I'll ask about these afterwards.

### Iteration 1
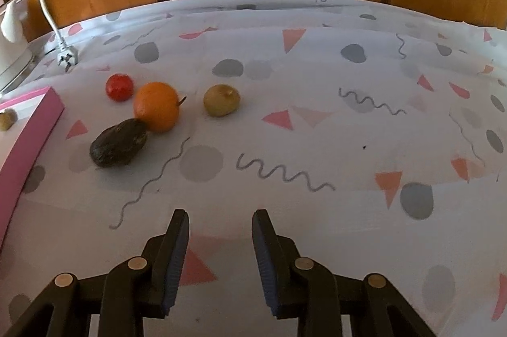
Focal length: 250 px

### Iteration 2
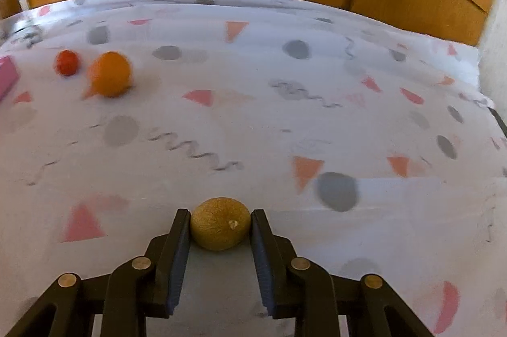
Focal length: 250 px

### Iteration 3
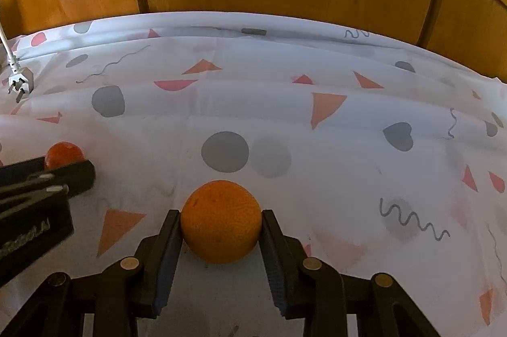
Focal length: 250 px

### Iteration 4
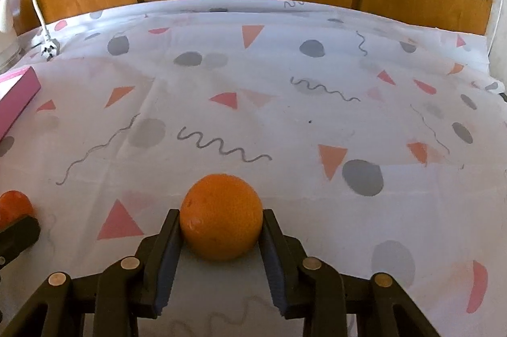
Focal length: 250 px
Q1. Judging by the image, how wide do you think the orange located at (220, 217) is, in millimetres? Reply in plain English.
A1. Something like 36 mm.

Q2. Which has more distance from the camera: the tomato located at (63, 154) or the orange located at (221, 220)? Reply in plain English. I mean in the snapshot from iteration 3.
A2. Looks like the tomato.

